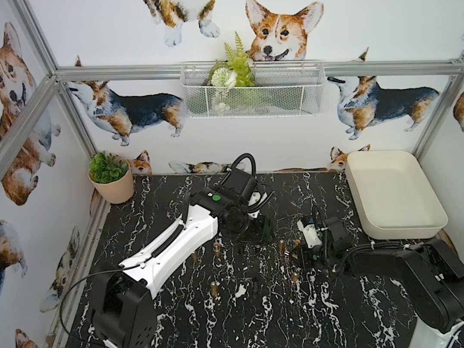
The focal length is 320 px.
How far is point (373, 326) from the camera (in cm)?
87.3
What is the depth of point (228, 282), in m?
0.96
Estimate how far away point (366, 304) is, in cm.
90.9
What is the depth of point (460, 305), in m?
0.51
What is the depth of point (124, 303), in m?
0.46
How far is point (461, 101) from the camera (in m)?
0.99
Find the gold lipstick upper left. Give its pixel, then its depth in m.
(219, 257), 1.011 m
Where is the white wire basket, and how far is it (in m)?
(220, 88), 0.859 m
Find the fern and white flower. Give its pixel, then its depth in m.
(231, 76), 0.827 m
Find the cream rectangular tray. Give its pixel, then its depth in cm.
(387, 186), 110.6 cm
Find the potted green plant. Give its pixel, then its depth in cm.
(111, 174), 105.1 cm
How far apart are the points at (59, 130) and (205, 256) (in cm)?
58.9
